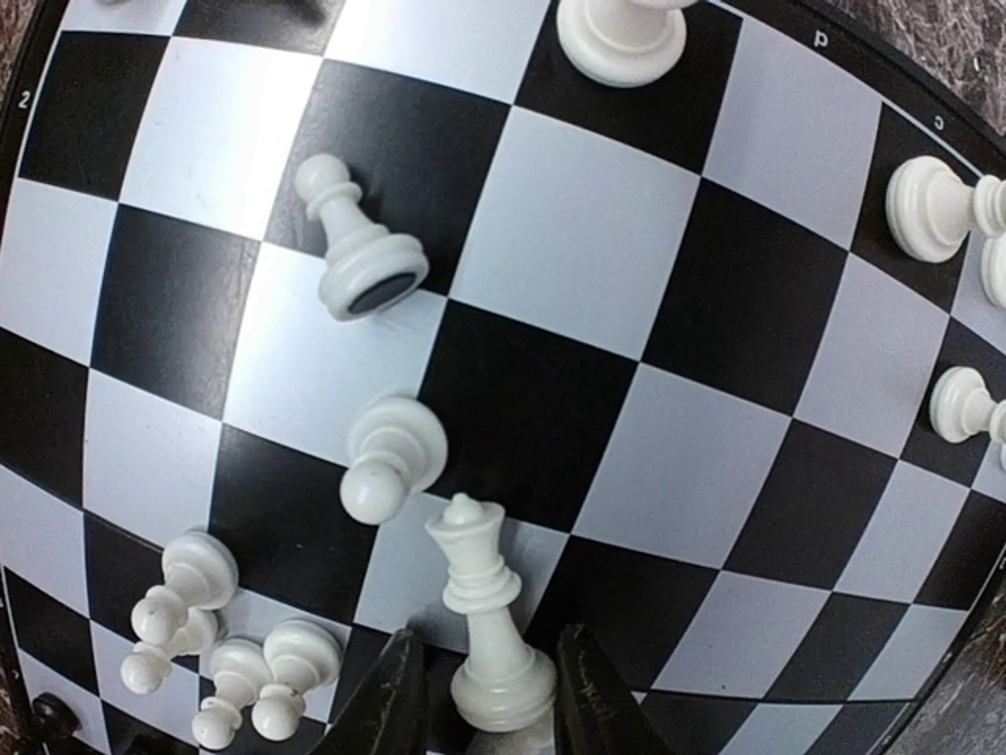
Check whether the width of the squares near (566, 236) is under 7 cm. Not visible? Then just say "not visible". -> yes
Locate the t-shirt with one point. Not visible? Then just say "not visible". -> not visible
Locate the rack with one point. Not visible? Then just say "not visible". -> not visible
